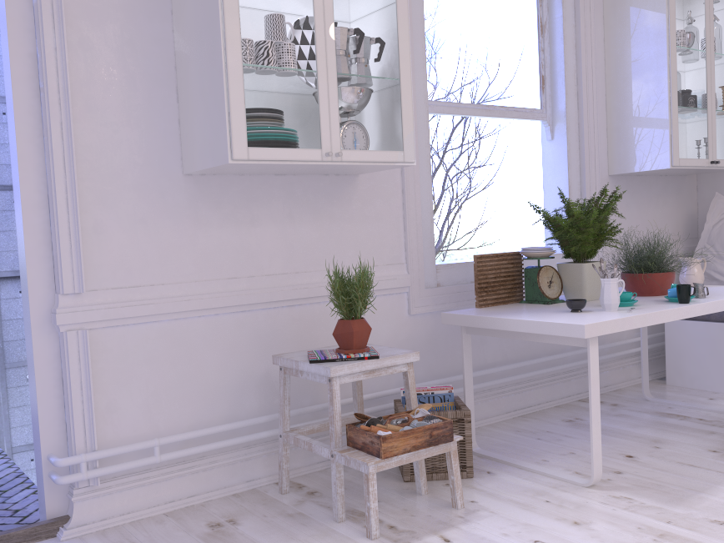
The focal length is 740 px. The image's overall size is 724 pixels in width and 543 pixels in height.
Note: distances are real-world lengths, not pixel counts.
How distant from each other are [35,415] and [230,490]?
77cm

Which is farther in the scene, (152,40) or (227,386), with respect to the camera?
(227,386)

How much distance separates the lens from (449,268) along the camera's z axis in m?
3.64

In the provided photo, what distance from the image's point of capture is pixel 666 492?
265cm

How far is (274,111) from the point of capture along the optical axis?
101 inches

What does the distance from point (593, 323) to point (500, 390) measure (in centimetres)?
126

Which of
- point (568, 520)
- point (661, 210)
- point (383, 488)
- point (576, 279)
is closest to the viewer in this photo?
point (568, 520)

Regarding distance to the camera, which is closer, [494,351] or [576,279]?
[576,279]

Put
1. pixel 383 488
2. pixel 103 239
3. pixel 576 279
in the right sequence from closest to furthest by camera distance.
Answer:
pixel 103 239, pixel 383 488, pixel 576 279

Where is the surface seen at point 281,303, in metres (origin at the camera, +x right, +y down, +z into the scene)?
(-0.33, 0.13, 3.02)

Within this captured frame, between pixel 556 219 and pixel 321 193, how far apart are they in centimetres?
106

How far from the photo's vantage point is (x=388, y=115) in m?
2.85

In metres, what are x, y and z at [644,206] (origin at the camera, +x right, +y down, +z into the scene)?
(1.72, -0.40, 4.55)

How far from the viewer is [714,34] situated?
4243 millimetres

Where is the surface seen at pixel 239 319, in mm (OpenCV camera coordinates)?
(-485, 192, 2925)

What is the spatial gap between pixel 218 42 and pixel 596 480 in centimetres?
205

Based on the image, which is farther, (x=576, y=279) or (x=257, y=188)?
(x=576, y=279)

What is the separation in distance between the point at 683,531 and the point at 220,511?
155cm

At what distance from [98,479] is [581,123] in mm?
3128

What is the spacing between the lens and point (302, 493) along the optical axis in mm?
2811

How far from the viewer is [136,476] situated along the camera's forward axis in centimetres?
267

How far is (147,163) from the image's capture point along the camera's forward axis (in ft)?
8.84

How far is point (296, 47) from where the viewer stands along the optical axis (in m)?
2.61
